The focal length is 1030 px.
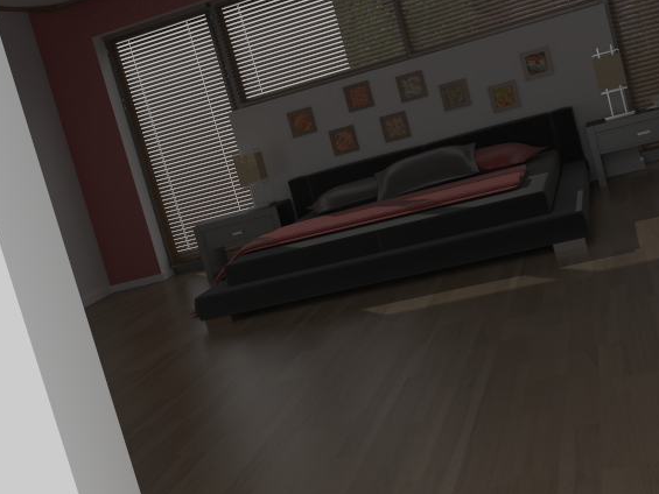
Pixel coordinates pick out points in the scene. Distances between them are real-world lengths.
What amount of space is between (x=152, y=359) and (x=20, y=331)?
3.75 meters

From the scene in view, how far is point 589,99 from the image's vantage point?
7.50 meters

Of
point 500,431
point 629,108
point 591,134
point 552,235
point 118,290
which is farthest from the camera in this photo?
point 118,290

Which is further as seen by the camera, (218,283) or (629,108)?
(629,108)

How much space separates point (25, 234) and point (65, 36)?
711 centimetres

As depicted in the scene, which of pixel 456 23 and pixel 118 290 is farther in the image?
pixel 118 290

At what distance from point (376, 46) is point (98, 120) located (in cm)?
238

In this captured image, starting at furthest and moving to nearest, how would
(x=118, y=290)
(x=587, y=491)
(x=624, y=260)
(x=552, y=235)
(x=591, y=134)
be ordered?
(x=118, y=290) > (x=591, y=134) > (x=552, y=235) > (x=624, y=260) > (x=587, y=491)

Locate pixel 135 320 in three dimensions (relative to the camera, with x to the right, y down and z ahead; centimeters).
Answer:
(-130, 50, 688)

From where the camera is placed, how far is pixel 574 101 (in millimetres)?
7532

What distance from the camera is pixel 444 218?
5581mm

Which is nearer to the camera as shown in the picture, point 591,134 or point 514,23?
point 591,134

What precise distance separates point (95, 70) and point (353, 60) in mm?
2154

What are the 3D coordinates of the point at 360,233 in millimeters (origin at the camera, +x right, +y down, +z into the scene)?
(171, -74, 5716)

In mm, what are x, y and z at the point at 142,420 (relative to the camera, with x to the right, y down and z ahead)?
(-766, 711, 4200)

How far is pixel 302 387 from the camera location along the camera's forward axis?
13.3ft

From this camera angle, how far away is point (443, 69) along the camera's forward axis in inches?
303

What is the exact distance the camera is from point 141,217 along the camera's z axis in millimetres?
8626

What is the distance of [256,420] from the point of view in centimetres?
376

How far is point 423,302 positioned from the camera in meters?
5.02

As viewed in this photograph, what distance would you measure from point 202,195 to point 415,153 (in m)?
1.98

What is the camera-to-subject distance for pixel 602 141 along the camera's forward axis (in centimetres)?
712

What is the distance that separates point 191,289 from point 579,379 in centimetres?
475
